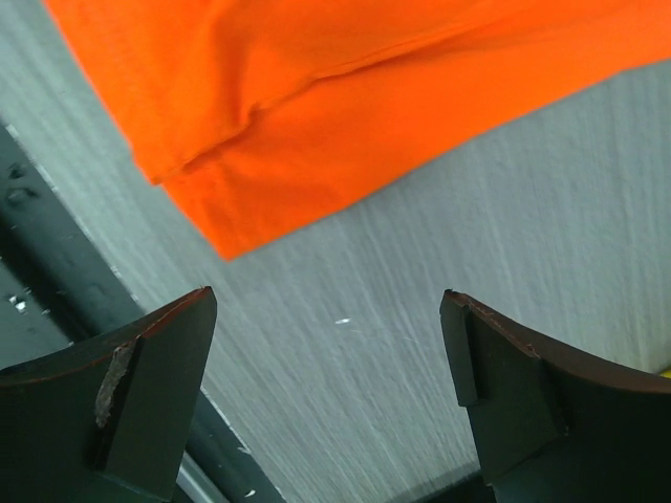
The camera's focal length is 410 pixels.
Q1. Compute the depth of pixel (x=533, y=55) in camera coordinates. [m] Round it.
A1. 0.20

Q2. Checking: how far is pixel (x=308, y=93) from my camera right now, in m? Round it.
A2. 0.18

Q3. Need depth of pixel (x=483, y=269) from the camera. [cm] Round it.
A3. 25

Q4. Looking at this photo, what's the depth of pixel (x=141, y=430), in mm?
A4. 93

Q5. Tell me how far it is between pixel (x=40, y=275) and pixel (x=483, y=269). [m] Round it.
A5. 0.25

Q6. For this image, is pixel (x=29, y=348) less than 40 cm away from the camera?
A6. Yes.

